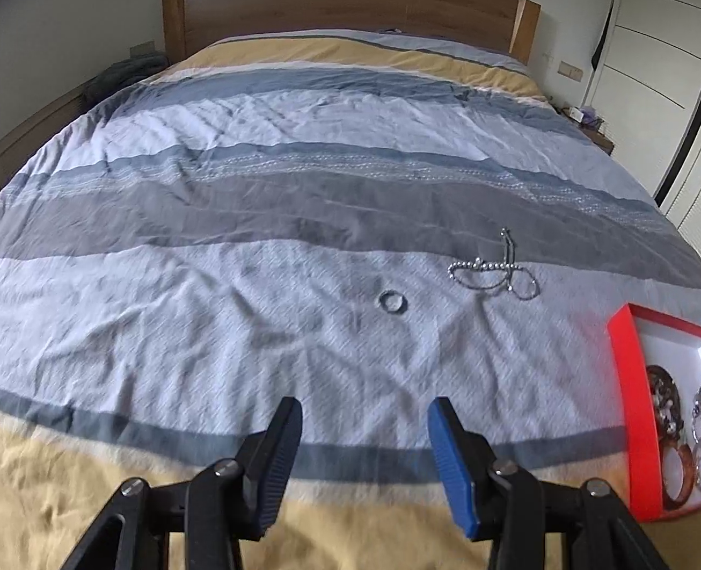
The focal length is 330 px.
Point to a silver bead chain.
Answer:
(496, 273)

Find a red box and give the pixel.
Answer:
(621,380)

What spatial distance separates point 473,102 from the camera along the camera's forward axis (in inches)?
30.60

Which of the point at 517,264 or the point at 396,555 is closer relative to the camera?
the point at 396,555

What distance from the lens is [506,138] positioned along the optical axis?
59.1 cm

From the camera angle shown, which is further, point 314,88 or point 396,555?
point 314,88

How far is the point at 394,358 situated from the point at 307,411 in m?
0.075

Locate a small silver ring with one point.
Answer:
[393,300]

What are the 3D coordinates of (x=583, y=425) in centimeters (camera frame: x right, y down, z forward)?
(18.4, 10.6, 19.5)

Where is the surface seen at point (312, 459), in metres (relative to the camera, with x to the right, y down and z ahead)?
(-0.024, 0.104, 0.178)

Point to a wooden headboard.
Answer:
(348, 5)

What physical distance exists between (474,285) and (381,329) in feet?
0.337

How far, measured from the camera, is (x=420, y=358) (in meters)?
0.235

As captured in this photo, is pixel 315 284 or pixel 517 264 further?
pixel 517 264

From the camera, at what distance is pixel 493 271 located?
0.301 meters

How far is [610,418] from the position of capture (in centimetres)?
19.5

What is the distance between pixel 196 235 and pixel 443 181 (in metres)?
0.312

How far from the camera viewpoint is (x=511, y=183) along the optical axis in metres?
0.439

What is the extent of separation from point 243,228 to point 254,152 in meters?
0.196

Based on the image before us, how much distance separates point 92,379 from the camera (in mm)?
196

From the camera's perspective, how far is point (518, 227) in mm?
355
